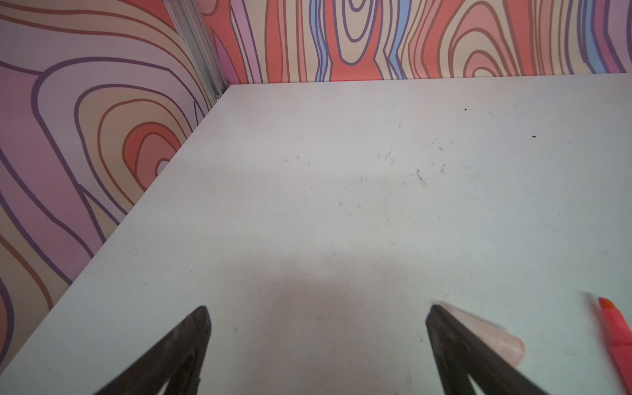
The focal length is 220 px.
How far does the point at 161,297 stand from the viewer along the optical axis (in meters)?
0.178

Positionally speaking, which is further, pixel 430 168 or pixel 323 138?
pixel 323 138

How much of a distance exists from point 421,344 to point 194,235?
0.207 m

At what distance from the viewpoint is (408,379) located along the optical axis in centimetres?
13.2

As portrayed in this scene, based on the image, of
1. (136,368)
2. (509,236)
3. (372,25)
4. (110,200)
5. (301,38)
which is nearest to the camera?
(136,368)

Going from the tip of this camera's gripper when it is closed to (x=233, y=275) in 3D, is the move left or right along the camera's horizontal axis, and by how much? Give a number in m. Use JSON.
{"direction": "left", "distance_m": 0.070}

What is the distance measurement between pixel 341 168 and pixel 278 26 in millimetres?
282

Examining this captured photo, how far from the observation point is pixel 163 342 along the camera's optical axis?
7.3cm

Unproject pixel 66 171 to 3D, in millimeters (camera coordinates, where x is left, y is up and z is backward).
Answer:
(268, 21, -235)

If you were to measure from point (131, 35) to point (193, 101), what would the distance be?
0.118 metres

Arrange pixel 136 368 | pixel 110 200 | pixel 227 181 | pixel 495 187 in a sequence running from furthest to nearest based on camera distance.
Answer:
pixel 110 200, pixel 227 181, pixel 495 187, pixel 136 368

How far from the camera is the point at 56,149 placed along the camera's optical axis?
0.741 feet

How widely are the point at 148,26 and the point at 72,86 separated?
0.142 metres

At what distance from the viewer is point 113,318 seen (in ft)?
0.565

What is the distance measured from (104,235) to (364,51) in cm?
45.1

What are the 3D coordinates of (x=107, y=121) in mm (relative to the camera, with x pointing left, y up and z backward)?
(257, 82, -269)

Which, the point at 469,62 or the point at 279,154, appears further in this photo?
the point at 469,62

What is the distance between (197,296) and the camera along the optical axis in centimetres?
17.6

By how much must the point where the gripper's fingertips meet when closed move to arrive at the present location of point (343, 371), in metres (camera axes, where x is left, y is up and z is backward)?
(-0.016, -0.052, -0.043)

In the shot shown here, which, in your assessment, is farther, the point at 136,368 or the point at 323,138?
the point at 323,138

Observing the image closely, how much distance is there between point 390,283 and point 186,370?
0.134m

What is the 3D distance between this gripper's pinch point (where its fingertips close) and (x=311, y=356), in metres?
0.069

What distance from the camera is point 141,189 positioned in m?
0.312

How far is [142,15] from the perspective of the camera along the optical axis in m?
0.305

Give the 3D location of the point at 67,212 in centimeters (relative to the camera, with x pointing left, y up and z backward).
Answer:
(26.9, -1.9, -23.6)

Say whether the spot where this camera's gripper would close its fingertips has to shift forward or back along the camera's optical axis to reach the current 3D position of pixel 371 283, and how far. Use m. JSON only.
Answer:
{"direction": "forward", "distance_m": 0.074}

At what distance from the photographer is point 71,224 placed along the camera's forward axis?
24.1cm
